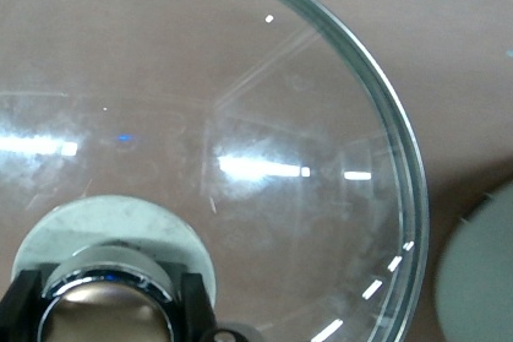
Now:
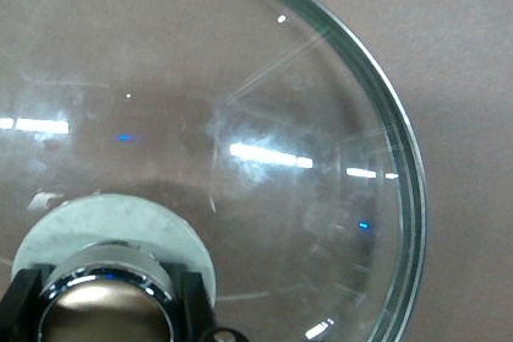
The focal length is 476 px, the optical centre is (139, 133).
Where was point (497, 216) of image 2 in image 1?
hidden
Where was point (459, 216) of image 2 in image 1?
hidden
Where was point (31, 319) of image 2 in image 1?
on the gripper
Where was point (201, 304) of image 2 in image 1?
on the gripper
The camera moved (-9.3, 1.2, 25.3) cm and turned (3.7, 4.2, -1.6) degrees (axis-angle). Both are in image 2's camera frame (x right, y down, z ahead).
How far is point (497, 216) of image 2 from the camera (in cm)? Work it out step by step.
Same point in image 1: hidden, so can't triangulate
Depth by eye ≈ 20.4 cm
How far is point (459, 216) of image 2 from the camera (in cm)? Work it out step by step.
Same point in image 1: hidden, so can't triangulate
Depth by eye ≈ 20.4 cm
